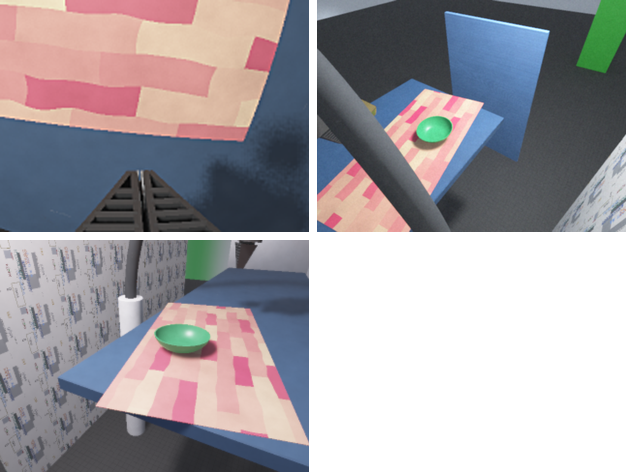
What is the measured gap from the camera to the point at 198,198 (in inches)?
14.18

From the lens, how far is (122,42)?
24.3 centimetres

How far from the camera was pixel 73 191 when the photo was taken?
0.328m

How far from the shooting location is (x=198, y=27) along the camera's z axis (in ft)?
0.805

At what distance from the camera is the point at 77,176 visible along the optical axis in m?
0.316

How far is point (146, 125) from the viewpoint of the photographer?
29.0cm

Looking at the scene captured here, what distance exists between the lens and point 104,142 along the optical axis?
29.6 centimetres

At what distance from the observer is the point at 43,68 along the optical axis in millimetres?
245
